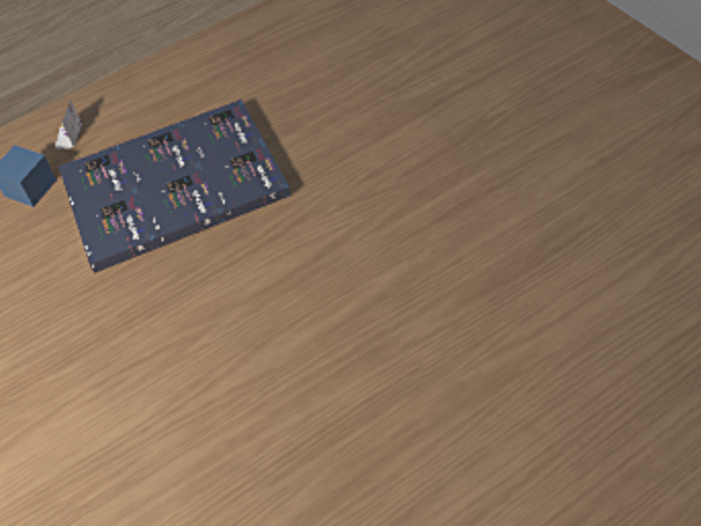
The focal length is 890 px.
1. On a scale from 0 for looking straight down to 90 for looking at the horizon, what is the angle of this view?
about 36 deg
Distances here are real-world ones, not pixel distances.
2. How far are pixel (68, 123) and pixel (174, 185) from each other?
about 7 in
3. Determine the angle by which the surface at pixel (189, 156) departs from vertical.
about 90 deg
